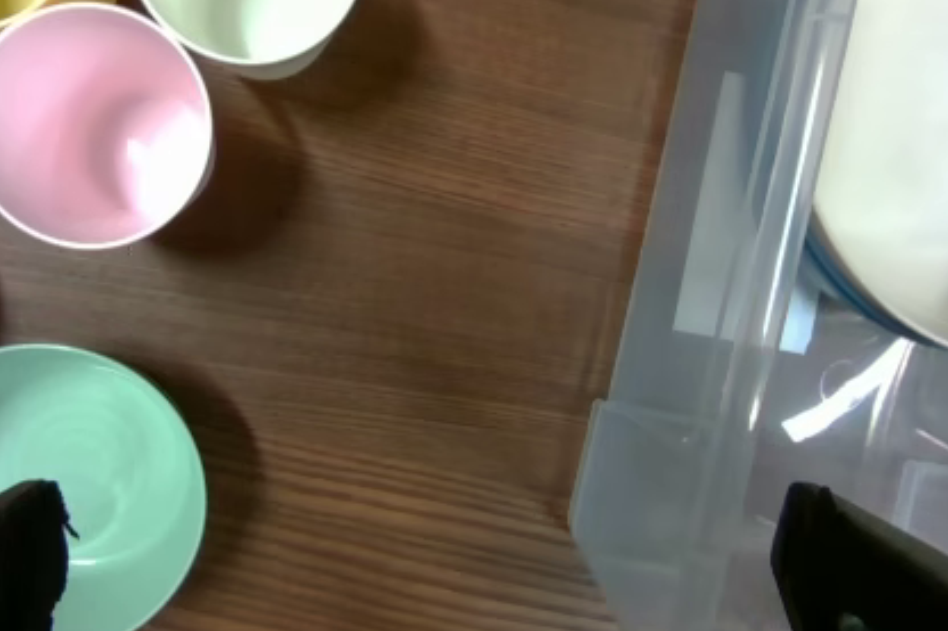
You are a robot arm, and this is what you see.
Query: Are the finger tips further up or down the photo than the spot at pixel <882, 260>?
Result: Down
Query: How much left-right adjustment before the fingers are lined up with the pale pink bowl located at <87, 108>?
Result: Left by 13.7 cm
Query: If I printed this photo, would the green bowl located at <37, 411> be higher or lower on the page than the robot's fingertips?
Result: Higher
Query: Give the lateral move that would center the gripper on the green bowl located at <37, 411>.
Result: Left by 16.3 cm
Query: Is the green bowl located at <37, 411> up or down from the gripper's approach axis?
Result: Down
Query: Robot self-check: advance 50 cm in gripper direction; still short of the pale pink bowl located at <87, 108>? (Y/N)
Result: N
